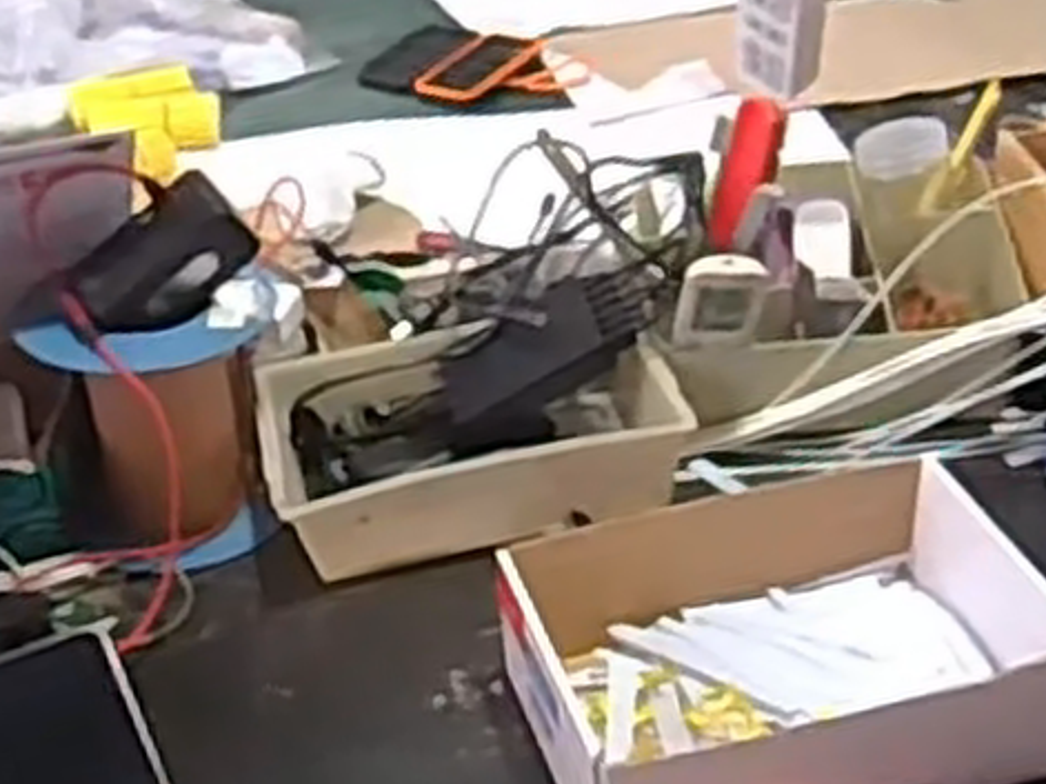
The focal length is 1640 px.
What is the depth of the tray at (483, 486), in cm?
97.7
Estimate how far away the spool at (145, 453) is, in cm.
96.0
